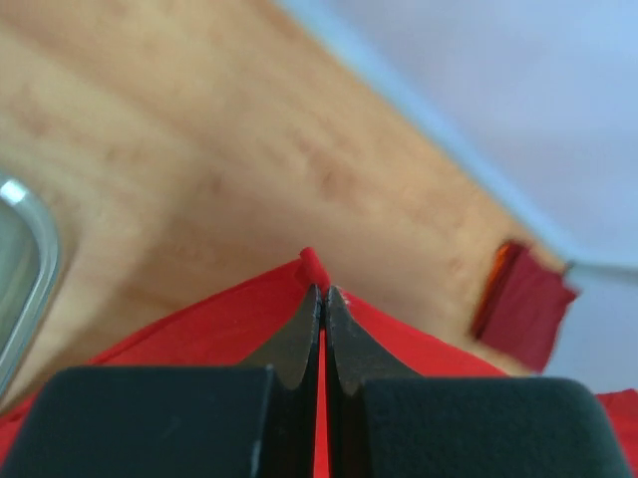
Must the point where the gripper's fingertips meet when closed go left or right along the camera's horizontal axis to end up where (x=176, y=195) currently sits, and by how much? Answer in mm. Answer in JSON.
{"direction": "left", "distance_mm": 172}

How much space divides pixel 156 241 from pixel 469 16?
0.43m

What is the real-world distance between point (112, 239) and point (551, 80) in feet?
1.77

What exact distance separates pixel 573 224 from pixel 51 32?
894 mm

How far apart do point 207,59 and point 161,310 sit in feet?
0.99

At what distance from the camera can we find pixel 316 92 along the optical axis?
0.53 meters

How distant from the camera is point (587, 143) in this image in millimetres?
539

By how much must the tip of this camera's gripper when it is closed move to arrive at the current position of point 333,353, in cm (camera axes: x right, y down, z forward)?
(0.3, 0.4, -6.3)

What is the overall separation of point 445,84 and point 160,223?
1.400 ft

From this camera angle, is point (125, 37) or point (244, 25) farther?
point (244, 25)

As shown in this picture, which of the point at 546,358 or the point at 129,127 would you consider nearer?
the point at 129,127

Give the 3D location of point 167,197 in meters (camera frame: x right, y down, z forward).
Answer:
(-0.182, -0.051, 0.447)

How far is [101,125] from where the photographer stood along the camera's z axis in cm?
40.5

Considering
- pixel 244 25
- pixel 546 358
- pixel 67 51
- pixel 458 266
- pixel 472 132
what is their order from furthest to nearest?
pixel 546 358 > pixel 458 266 > pixel 472 132 > pixel 244 25 > pixel 67 51

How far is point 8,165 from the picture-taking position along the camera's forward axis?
369mm

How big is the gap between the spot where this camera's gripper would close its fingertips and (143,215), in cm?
35.5

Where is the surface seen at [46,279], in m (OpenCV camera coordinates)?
(-0.240, 0.032, 0.331)

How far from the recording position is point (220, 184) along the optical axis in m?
0.48

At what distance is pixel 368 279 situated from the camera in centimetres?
61.2

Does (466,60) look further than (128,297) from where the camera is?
Yes

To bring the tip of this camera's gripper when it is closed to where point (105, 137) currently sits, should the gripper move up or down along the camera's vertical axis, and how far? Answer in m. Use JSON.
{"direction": "up", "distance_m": 0.131}

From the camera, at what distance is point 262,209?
50.9 centimetres

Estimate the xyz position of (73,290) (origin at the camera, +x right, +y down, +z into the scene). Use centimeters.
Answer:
(-26.6, 5.1, 40.6)

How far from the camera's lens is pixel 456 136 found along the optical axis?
0.67 metres

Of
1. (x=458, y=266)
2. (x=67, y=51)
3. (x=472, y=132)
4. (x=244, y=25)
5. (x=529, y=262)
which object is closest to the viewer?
(x=67, y=51)

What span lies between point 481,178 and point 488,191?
1.33 inches

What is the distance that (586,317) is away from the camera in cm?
89.9
